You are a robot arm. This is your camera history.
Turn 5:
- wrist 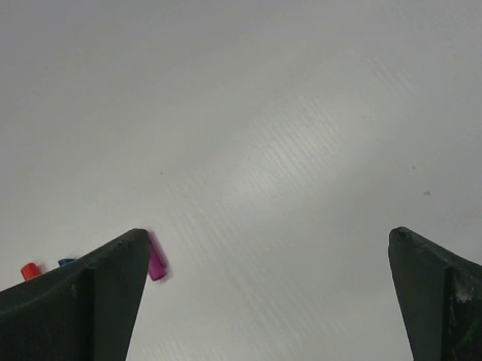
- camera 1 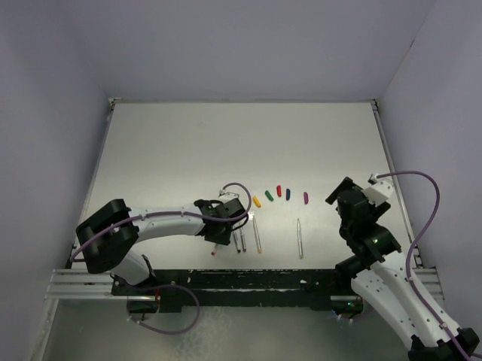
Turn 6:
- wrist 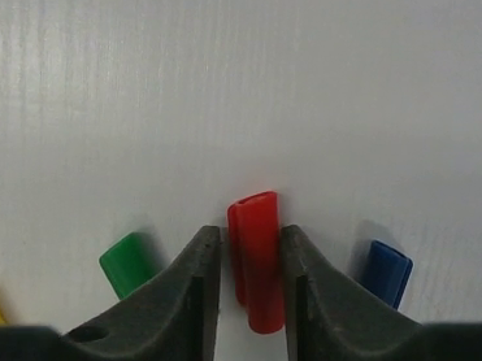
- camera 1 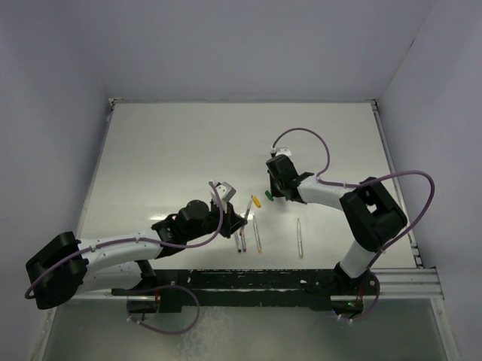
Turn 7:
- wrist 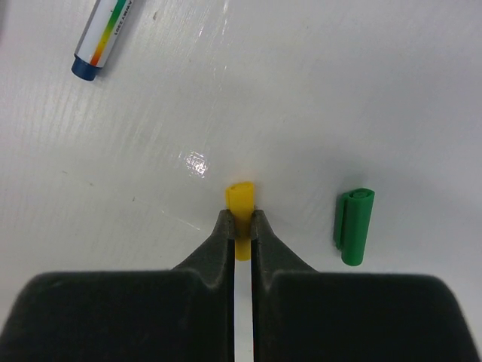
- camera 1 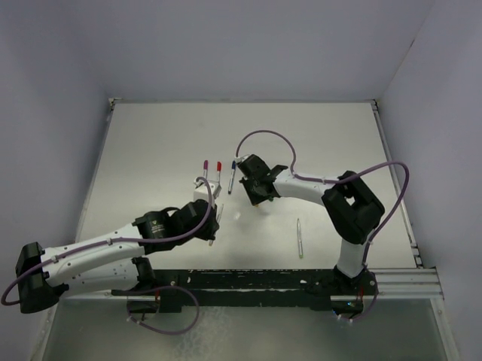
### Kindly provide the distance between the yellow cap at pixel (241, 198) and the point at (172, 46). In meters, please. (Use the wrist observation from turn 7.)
approx 0.070 m

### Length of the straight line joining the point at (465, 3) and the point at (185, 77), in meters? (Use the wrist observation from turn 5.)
Around 0.227 m, point to point.

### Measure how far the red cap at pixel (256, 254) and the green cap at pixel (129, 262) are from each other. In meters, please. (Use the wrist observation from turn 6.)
~0.036 m

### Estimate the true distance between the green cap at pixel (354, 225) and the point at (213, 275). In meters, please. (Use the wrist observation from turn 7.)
Somewhere around 0.093 m.

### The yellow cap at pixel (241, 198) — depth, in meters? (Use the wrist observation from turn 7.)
Maybe 0.139 m.

